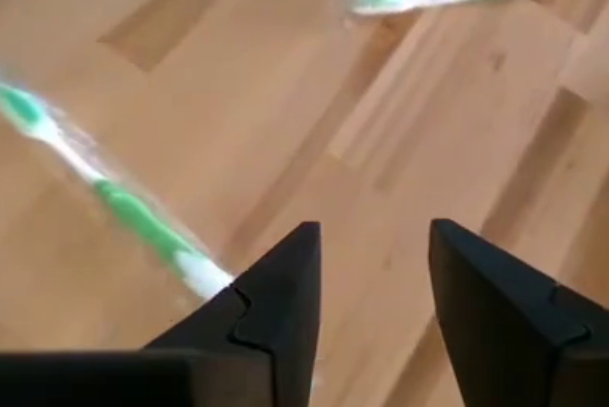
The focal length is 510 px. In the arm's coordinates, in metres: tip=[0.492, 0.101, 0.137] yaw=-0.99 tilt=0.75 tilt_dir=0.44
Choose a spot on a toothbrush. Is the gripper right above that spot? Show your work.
Toothbrush: pixel (24, 108)
Going straight down, the gripper lands at: (320, 299)
Error right in the image: about -0.143 m
Error up in the image: about 0.084 m
Image right, in the arm's axes = (cos(yaw), sin(yaw)) = (cos(-0.99), sin(-0.99)) = (0.549, -0.836)
Image up, in the arm's axes = (-sin(yaw), cos(yaw)) = (0.836, 0.549)
Move = error right * image right + error up * image up = -0.143 * (0.549, -0.836) + 0.084 * (0.836, 0.549) = (-0.008, 0.166) m
New position = tip + move = (0.492, 0.101) + (-0.008, 0.166) = (0.484, 0.267) m
Distance to move = sqrt((-0.008)^2 + 0.166^2) = 0.166 m
Lined up (within 0.02 m)? 0.166 >= 0.02, so no
